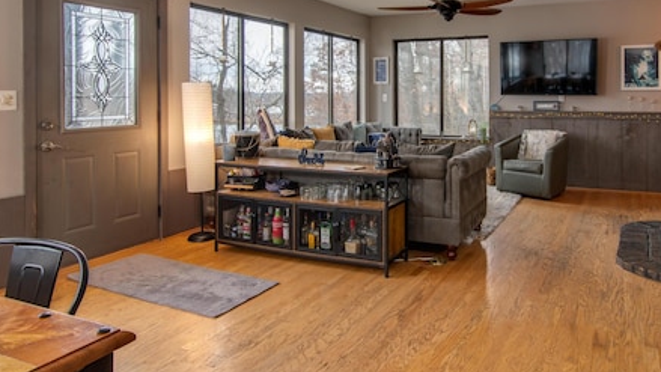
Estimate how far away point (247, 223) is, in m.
4.301
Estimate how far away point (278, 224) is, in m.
4.135
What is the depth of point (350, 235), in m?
3.912
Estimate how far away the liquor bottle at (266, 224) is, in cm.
421.1
